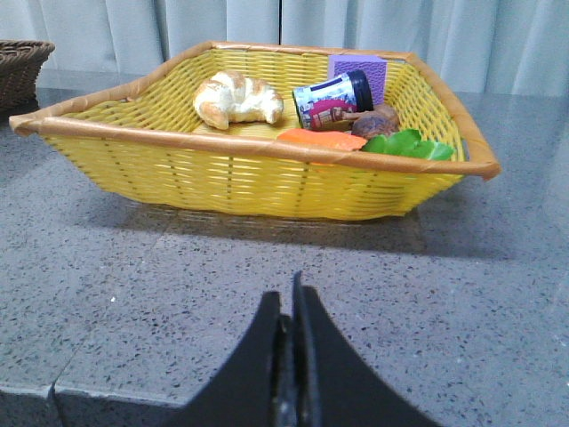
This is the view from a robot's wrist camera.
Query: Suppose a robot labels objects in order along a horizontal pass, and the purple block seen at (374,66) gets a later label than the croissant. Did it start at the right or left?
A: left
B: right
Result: A
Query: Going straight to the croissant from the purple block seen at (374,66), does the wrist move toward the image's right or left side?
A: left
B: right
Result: A
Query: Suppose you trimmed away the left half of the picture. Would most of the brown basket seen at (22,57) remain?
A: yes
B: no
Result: B
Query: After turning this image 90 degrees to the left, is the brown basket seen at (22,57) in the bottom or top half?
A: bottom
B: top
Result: A
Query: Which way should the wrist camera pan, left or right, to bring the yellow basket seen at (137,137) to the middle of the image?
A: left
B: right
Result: A
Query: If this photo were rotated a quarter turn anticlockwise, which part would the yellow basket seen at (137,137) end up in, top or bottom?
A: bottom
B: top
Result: A
